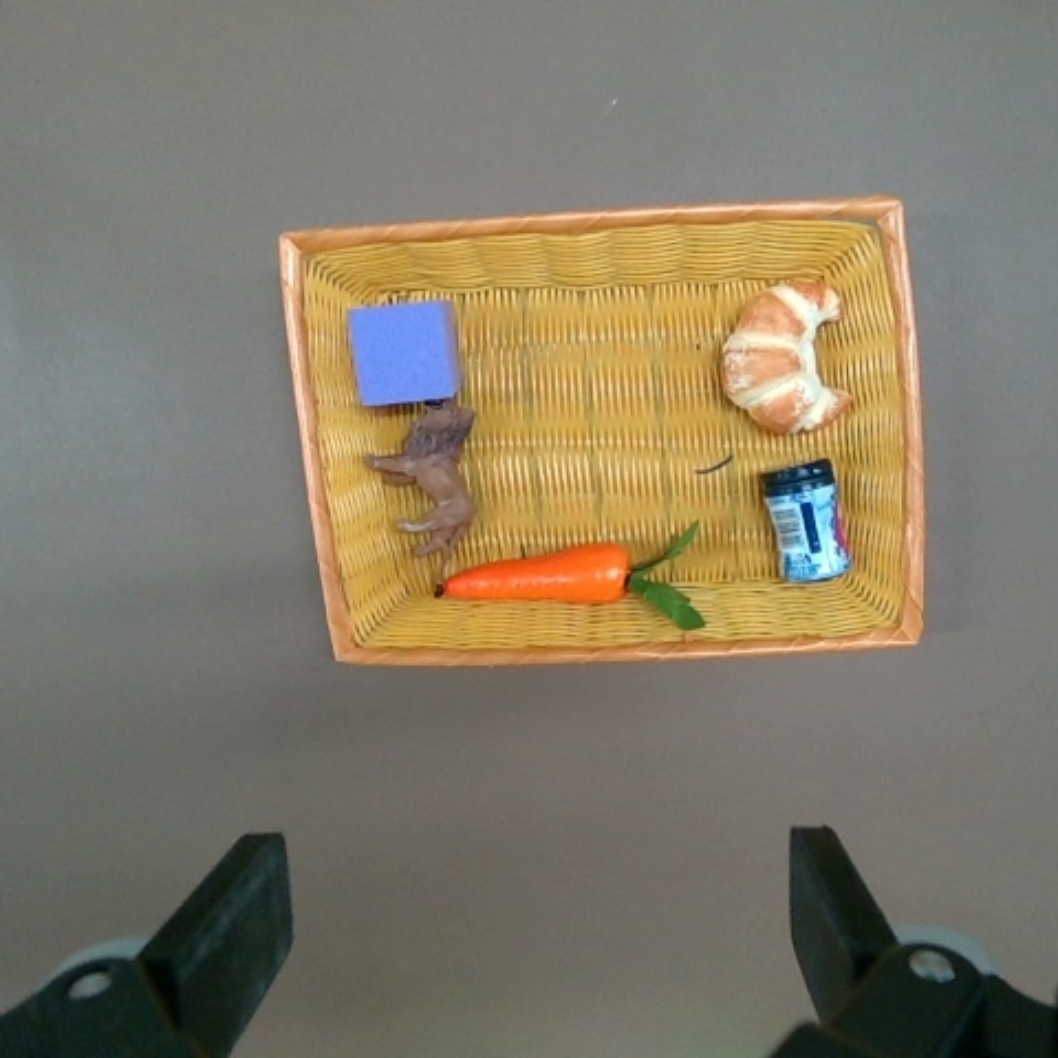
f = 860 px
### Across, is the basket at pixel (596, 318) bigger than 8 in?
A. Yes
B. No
A. Yes

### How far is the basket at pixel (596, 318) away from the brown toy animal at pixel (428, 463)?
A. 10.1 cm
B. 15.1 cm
B. 15.1 cm

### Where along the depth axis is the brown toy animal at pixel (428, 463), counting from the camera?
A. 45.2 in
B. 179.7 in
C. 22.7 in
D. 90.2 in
C. 22.7 in

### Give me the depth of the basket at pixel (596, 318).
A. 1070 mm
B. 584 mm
B. 584 mm

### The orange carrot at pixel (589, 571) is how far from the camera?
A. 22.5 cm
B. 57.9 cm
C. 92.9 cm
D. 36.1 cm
B. 57.9 cm

